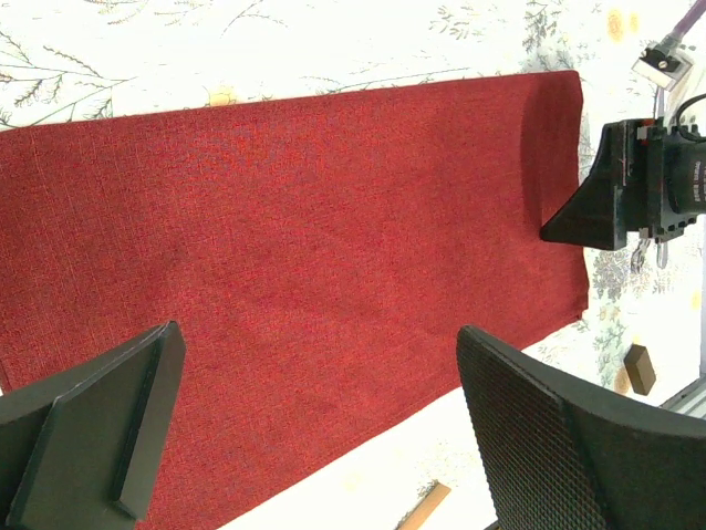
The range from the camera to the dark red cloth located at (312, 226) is thirty-one centimetres.
